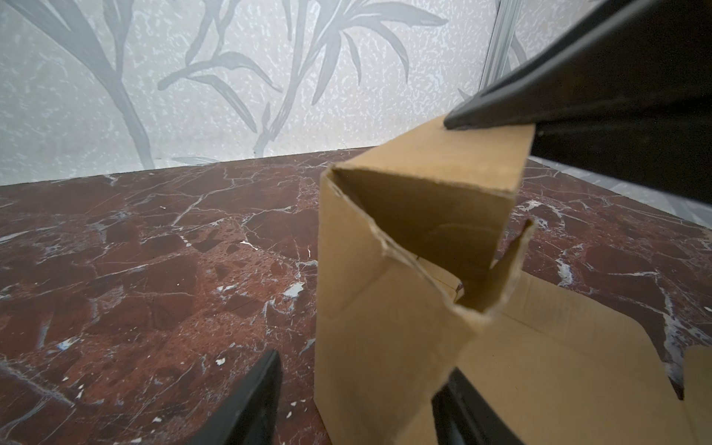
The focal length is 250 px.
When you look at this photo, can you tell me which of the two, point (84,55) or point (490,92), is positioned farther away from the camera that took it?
That would be point (84,55).
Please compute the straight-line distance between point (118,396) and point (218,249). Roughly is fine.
About 14 centimetres.
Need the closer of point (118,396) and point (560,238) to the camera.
Looks like point (118,396).
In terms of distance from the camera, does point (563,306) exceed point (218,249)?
No.
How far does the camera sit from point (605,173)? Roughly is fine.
I'd say 6 centimetres.
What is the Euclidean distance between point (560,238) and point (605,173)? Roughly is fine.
They're about 33 centimetres apart.
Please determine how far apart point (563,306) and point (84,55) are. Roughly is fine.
It comes to 71 centimetres.
